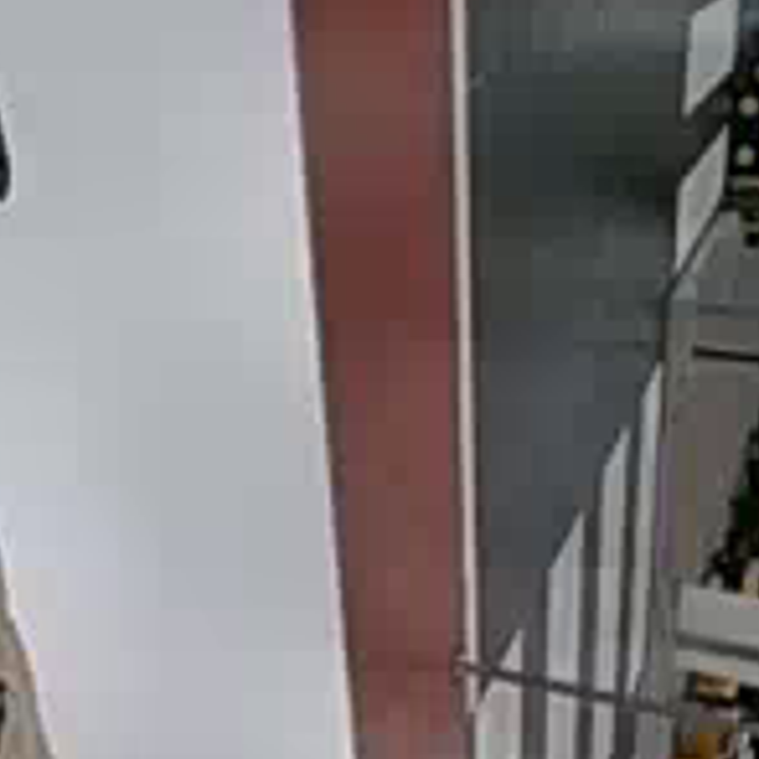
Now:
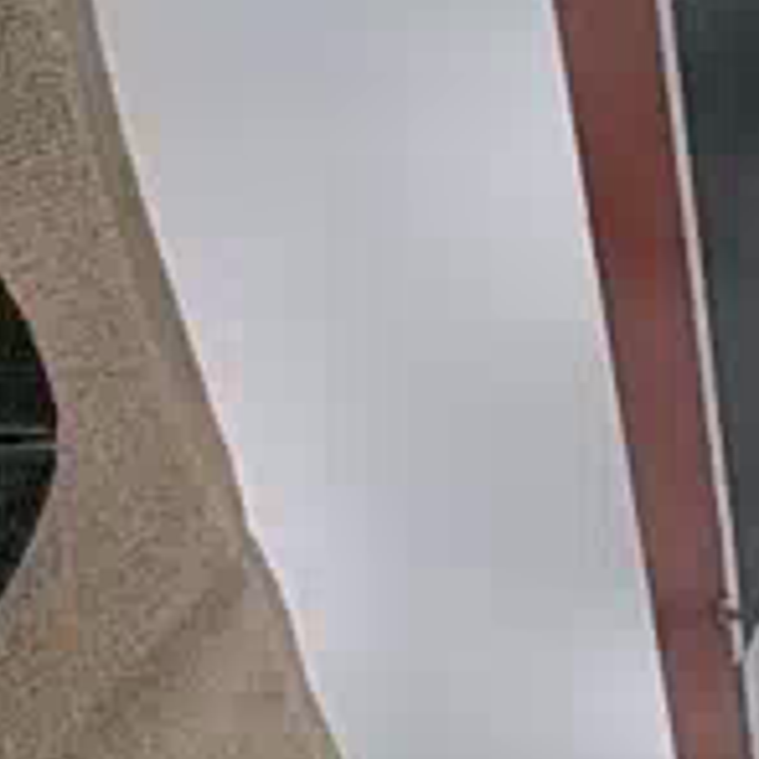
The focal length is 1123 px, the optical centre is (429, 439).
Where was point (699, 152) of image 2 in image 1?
[480, 233]
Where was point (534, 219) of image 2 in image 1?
[271, 363]
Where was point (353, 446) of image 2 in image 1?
[98, 546]
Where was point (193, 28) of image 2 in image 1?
[6, 238]
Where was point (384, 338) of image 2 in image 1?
[133, 461]
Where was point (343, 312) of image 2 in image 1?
[101, 443]
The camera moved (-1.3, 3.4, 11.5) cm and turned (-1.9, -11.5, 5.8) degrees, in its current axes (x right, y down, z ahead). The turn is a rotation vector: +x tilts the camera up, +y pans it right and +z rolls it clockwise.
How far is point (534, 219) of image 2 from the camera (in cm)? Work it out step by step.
Match in image 1: (271, 363)
Lens distortion: small
Without the rotation = (271, 363) rotated by (1.9, 11.5, -5.8) degrees = (488, 331)
Parallax in y = 331 − 219 = 112 px
Pixels from centre = 331 − 439 = -108 px
Depth = (focal length × move down − pixels from centre × move ahead) / parallax = (1123 × 3.4 − (-108) × 11.5) / 112 = (3818.2 − (-1242)) / 112 = 5060.2 / 112 = 45.2 cm
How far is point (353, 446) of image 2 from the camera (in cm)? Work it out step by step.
Match in image 1: (98, 546)
Lens distortion: small
Without the rotation = (98, 546) rotated by (1.9, 11.5, -5.8) degrees = (343, 526)
Parallax in y = 526 − 446 = 80 px
Pixels from centre = 526 − 439 = 87 px
Depth = (focal length × move down − pixels from centre × move ahead) / parallax = (1123 × 3.4 − 87 × 11.5) / 80 = (3818.2 − 1000.5) / 80 = 2817.7 / 80 = 35.2 cm
